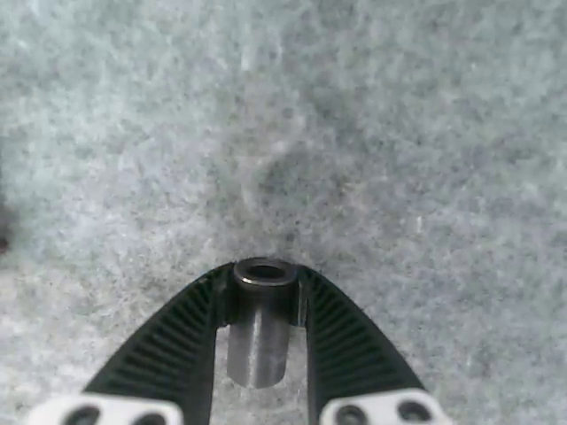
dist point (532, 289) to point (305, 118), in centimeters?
8.9 cm

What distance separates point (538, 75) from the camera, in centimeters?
10.8 cm

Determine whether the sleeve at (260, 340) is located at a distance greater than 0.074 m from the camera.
yes

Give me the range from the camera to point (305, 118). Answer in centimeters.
11.3 cm

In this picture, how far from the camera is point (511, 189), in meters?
0.117 m

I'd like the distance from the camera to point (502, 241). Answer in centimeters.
12.1 cm

